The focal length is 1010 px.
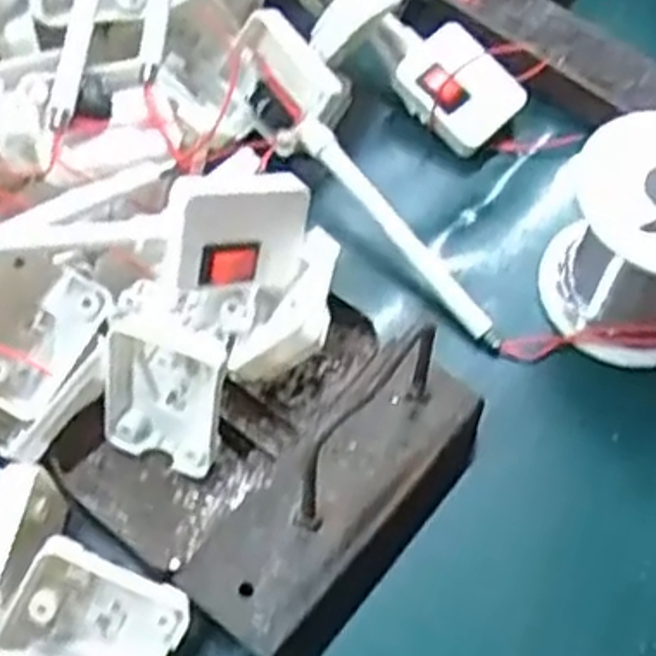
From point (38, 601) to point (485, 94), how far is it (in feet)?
0.83

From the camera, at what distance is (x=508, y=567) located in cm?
33.6

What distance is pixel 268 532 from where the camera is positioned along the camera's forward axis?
1.024 ft

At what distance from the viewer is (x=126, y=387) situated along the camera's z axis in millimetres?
333

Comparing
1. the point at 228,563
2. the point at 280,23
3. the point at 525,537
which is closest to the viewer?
the point at 228,563

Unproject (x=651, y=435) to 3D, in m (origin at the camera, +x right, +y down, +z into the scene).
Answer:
(0.115, 0.038, 0.355)

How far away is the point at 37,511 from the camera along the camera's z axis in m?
0.32

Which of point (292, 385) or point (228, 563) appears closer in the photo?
point (228, 563)

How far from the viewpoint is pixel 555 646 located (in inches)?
12.64

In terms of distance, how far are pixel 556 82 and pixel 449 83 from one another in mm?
47

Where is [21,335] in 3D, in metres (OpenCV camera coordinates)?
(-0.098, 0.002, 0.326)

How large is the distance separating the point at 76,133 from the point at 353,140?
0.14 metres

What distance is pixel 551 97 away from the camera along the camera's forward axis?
419 millimetres

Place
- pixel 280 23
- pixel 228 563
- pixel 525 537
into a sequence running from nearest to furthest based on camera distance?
pixel 228 563, pixel 525 537, pixel 280 23

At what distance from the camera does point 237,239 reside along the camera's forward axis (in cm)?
32.9

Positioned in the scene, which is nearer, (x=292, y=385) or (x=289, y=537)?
(x=289, y=537)

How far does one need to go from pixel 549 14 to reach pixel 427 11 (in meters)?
0.06

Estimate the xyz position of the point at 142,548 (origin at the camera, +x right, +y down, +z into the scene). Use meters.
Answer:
(-0.059, 0.070, 0.325)

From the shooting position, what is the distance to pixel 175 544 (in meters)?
0.32

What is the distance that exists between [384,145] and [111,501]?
0.19 m

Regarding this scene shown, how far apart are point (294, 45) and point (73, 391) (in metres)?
0.16

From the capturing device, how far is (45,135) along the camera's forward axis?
1.074 feet

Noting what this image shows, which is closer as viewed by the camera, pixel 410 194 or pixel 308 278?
pixel 308 278
